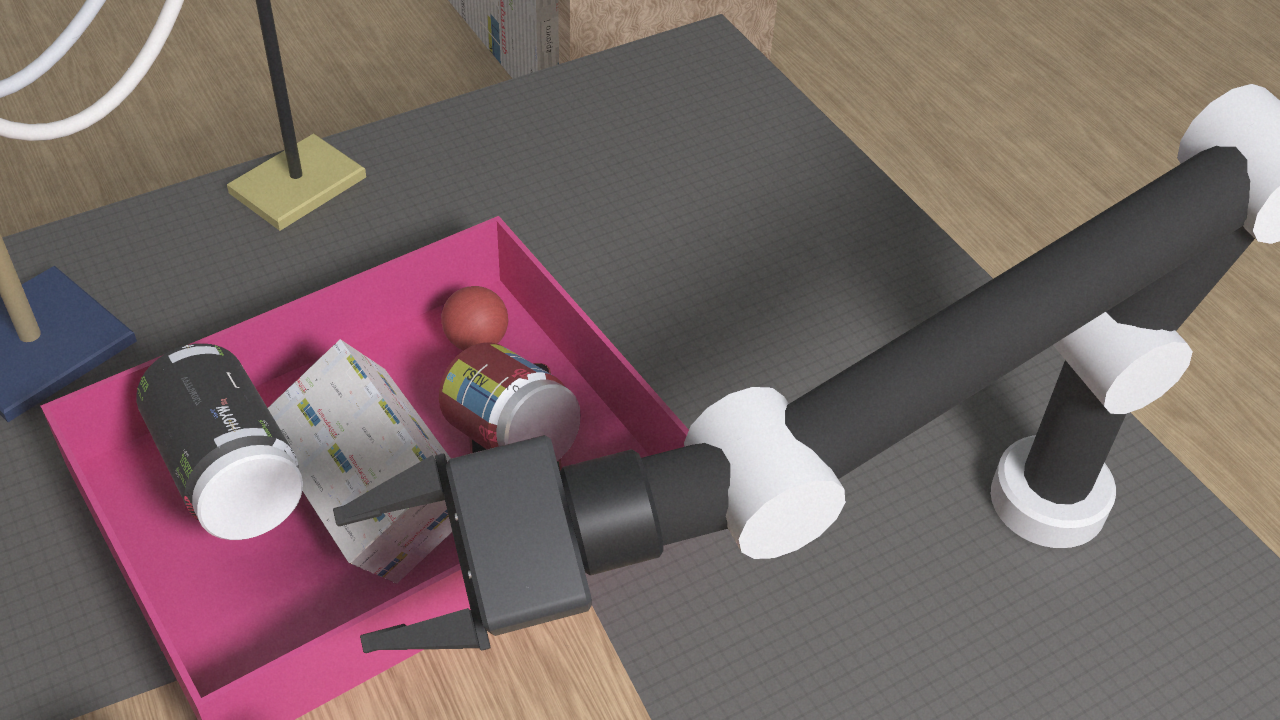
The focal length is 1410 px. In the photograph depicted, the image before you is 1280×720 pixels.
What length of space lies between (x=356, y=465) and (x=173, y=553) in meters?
0.165

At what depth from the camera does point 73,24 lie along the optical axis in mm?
1070

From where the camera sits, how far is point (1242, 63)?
3028 mm

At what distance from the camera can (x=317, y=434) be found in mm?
1061

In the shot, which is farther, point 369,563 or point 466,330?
point 466,330

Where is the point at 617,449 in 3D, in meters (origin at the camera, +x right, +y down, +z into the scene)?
(-0.018, 0.073, 1.151)

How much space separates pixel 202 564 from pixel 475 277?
349 millimetres

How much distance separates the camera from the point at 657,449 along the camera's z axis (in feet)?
3.706

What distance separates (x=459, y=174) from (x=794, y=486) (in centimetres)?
68.5

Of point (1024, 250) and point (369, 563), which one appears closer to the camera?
point (369, 563)

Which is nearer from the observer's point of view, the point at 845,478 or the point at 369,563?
the point at 369,563

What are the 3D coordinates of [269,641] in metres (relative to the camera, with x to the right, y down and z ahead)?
(-0.268, 0.204, 1.022)

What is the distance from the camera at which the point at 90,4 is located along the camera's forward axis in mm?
1070

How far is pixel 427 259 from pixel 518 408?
0.220 metres

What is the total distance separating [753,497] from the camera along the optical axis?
0.802 meters

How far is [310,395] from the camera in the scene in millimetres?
1078

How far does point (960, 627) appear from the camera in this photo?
105.5cm

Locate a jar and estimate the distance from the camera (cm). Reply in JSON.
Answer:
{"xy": [507, 399], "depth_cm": 105.5}
